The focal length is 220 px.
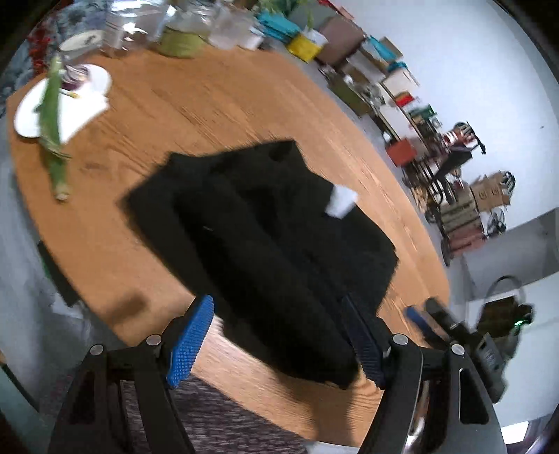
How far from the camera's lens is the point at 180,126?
0.850ft

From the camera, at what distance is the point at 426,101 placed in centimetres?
159.9

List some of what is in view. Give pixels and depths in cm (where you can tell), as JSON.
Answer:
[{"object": "table", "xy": [217, 105], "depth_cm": 30.7}, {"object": "black garment", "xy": [266, 244]}]

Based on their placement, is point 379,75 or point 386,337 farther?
point 379,75

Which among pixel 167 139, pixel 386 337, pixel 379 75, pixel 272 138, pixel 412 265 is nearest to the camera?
pixel 386 337

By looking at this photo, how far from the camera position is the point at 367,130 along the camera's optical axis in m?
1.726

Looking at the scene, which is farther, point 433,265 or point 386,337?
point 433,265

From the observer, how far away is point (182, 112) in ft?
0.875

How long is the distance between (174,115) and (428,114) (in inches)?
100.35

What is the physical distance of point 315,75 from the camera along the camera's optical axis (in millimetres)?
1585

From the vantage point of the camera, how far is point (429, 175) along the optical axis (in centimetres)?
180.2

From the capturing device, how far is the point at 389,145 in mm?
1966

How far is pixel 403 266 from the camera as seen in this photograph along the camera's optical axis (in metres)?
0.481

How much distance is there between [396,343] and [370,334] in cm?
1.3

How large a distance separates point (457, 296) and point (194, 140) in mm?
3423

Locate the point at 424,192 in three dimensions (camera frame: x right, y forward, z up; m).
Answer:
(1.555, 1.878, 0.500)

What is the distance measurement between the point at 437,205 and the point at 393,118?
1.067 metres

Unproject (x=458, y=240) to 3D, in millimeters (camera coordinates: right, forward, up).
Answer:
(2410, 2151, -6)
